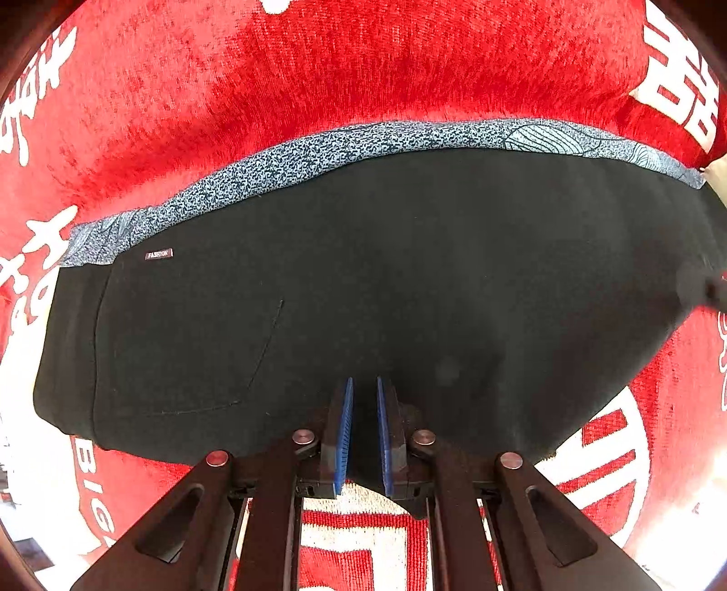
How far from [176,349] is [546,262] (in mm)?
213

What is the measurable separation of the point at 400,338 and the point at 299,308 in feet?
0.165

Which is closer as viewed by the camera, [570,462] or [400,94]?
[570,462]

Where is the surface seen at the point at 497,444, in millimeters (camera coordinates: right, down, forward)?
(61, 62, 106)

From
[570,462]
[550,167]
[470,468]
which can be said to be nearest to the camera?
[470,468]

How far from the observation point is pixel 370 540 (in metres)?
0.105

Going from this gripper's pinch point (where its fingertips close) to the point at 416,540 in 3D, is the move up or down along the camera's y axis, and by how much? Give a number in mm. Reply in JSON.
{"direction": "down", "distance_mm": 83}

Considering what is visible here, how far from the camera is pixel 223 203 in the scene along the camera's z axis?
15.8 centimetres

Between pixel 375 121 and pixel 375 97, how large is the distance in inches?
0.85

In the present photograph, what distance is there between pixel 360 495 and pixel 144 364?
148 mm

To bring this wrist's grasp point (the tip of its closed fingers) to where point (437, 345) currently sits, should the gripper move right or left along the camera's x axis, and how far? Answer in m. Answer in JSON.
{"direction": "right", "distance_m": 0.034}

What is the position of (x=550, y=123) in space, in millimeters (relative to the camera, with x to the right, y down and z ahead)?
(139, -136, 139)

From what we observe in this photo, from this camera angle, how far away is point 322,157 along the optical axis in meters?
0.153

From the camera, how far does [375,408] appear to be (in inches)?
4.66

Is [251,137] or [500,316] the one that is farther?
[251,137]

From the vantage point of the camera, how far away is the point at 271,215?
15.2cm

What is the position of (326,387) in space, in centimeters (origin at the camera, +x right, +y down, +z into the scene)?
(-1.7, 3.6, 12.4)

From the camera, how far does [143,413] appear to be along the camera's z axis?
0.127m

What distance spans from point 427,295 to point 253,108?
19.1cm

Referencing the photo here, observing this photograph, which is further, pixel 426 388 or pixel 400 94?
pixel 400 94

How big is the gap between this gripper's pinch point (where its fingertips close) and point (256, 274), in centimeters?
7.8

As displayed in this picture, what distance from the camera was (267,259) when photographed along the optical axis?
0.144 m

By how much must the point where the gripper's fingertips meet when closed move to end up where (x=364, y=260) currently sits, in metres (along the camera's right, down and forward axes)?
(0.001, -0.057, 0.005)

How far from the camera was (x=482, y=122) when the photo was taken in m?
0.144

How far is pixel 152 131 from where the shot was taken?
14.9 centimetres

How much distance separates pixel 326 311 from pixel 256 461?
77 millimetres

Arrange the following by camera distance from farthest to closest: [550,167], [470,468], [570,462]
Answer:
[550,167]
[570,462]
[470,468]
